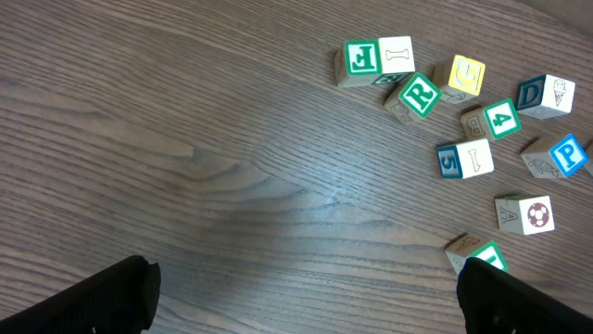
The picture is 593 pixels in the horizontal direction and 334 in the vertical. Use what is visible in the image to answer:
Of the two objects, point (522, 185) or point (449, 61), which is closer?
point (449, 61)

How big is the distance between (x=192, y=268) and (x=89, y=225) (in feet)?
0.293

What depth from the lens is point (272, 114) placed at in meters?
0.264

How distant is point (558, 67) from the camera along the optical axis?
0.304m

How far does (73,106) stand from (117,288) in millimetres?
227

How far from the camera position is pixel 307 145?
0.266m

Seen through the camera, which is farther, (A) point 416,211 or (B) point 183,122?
(A) point 416,211

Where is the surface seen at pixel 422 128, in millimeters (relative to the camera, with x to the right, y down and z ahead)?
(116, -37, 281)

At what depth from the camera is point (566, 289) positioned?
0.293 meters

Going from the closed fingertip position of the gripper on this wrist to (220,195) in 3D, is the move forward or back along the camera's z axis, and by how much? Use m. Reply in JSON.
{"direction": "forward", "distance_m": 0.160}

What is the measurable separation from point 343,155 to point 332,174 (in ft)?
0.066

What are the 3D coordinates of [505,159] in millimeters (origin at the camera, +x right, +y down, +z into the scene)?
(203, -9, 291)

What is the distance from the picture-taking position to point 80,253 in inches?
9.43

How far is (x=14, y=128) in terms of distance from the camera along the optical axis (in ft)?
0.780

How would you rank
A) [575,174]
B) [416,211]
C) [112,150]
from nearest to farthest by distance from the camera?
[112,150], [416,211], [575,174]

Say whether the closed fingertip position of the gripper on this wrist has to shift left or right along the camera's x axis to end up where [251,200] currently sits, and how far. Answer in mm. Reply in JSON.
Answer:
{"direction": "left", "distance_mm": 39}

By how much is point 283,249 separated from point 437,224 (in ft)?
0.477

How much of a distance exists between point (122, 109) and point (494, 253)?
13.18 inches

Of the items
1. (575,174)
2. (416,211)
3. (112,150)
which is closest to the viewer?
(112,150)

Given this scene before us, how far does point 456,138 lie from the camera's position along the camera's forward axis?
0.937ft

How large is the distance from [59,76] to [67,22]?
0.150 feet

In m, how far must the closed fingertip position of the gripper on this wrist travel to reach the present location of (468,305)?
0.050

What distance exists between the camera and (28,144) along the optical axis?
0.782 feet

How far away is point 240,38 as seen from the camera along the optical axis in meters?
0.264

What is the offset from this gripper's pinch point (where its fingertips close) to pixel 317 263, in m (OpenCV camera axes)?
(0.018, 0.050, 0.167)

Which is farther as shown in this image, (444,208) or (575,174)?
(575,174)

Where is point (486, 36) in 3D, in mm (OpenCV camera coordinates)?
(187, -130, 295)
